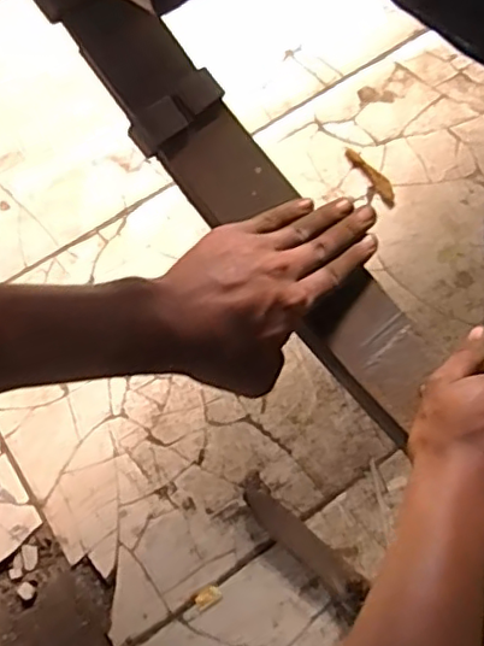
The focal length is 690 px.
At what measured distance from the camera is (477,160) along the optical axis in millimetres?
826

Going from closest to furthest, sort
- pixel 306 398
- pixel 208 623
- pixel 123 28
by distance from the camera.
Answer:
pixel 123 28
pixel 208 623
pixel 306 398

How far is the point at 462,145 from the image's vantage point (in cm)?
83.6

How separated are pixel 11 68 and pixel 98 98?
14.1 cm

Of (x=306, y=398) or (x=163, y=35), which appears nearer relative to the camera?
(x=163, y=35)

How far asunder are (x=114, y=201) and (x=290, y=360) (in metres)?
0.29

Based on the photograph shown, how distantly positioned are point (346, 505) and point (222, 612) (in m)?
0.15

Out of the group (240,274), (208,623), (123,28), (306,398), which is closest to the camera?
(240,274)

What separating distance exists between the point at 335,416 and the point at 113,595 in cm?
27.7

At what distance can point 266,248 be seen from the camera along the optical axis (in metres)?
0.45

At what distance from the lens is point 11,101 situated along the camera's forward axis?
2.894ft

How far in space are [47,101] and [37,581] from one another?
1.861 feet

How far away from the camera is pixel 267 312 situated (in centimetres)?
43.4

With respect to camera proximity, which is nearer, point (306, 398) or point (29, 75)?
point (306, 398)

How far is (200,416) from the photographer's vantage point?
0.73 m

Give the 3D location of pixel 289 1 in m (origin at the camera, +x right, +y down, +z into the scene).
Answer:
(0.060, -0.411, 0.863)

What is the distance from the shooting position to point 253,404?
73.6 centimetres

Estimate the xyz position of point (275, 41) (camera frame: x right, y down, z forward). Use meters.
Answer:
(0.043, -0.372, 0.892)

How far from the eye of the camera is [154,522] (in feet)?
2.28

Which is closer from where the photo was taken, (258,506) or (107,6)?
(107,6)

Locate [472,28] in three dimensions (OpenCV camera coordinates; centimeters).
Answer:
(6.8, -8.8, 20.2)

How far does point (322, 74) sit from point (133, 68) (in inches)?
18.79

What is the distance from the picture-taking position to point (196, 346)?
41.1 centimetres
